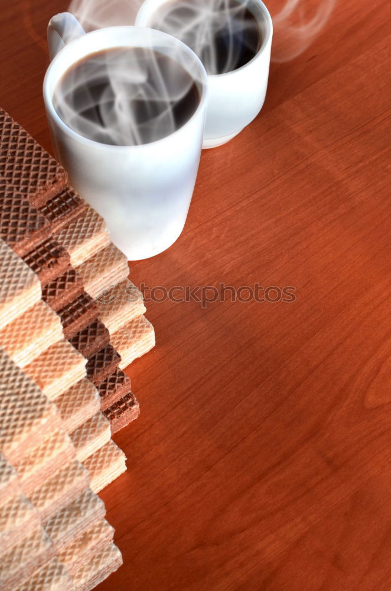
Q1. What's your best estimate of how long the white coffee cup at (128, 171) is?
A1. At its longest, the white coffee cup at (128, 171) measures roughly 0.125 m.

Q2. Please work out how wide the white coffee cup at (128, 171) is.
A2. The estimated width of the white coffee cup at (128, 171) is 0.073 m.

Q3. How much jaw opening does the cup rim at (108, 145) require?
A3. Edge to edge, the cup rim at (108, 145) spans 0.079 m.

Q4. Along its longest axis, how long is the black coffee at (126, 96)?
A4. Judging from the image, the black coffee at (126, 96) is about 0.073 m long.

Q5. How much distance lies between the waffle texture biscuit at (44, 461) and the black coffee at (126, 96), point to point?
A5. The distance separating the waffle texture biscuit at (44, 461) and the black coffee at (126, 96) is roughly 0.198 m.

